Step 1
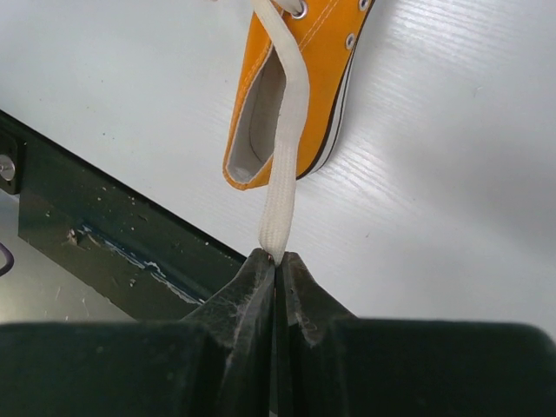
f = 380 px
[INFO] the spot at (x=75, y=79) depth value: 0.35 m
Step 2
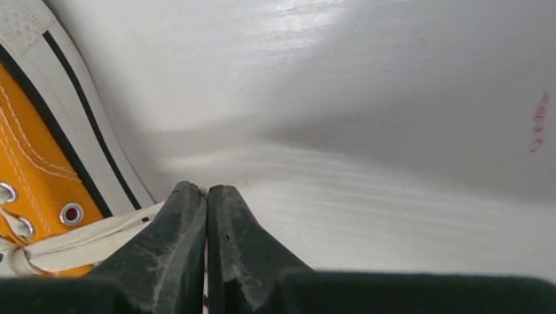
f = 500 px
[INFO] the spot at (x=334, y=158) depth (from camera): 0.16 m
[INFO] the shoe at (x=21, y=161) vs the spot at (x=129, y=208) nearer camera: the shoe at (x=21, y=161)
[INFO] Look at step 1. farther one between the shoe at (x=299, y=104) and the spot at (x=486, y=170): the spot at (x=486, y=170)
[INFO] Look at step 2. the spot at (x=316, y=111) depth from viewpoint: 0.15 m
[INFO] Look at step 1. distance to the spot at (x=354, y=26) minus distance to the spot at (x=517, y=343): 0.17 m
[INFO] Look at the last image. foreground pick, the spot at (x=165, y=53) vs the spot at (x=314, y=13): the spot at (x=314, y=13)
